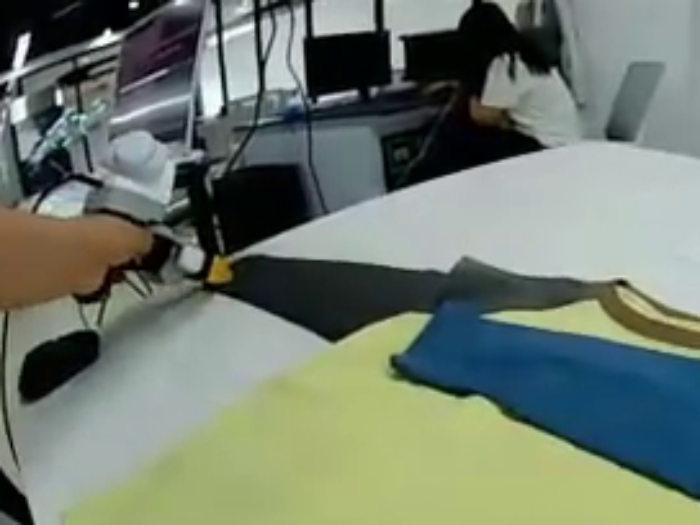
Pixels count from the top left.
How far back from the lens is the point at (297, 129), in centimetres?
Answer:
Somewhere near 259.5cm.
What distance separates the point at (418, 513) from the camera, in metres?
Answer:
Close to 0.236m.
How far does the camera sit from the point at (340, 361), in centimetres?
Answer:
Close to 37.2cm.
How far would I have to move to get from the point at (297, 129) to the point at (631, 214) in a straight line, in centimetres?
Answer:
~215.5cm
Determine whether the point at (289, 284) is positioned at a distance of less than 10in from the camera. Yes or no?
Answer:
No
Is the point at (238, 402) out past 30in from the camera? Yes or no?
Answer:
No
